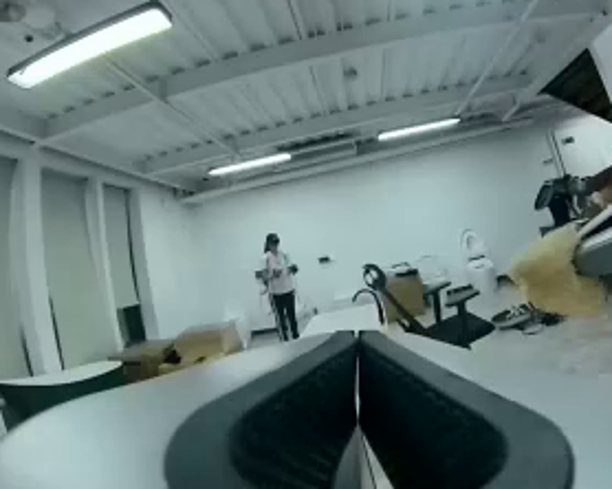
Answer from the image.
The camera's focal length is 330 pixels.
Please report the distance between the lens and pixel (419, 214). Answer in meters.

Around 4.9 m

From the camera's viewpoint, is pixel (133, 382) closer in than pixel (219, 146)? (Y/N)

Y

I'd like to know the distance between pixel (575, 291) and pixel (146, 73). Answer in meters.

Around 3.1 m

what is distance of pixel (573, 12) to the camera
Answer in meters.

Around 1.9 m

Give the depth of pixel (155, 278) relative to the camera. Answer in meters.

Around 4.7 m

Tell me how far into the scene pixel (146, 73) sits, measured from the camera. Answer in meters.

Around 2.4 m

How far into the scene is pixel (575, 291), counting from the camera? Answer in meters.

Around 0.2 m

